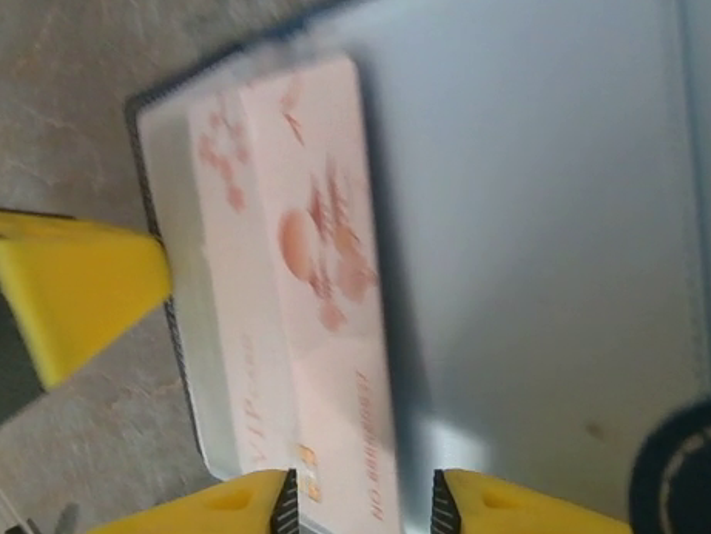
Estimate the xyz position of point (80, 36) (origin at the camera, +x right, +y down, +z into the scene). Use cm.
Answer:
(-8.1, -6.8, 17.8)

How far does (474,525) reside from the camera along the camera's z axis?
0.231 feet

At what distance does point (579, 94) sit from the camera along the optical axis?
0.079 meters

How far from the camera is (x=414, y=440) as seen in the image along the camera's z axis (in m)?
0.119

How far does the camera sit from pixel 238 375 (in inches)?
5.76

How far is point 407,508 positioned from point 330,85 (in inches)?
3.37

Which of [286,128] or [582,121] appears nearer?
[582,121]

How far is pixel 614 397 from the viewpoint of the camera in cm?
8.6

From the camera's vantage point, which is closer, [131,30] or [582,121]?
[582,121]

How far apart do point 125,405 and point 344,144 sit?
0.172 metres

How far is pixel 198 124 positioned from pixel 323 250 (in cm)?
4.7

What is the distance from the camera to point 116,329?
145 mm

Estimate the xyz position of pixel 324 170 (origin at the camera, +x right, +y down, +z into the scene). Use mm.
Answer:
(-5, -17, 104)

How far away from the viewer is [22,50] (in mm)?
214

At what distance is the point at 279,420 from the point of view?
0.445 ft

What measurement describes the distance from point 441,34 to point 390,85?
13mm

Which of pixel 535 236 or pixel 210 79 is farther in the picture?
pixel 210 79

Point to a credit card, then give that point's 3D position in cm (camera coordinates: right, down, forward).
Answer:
(312,290), at (-0.8, 0.5, 11.5)
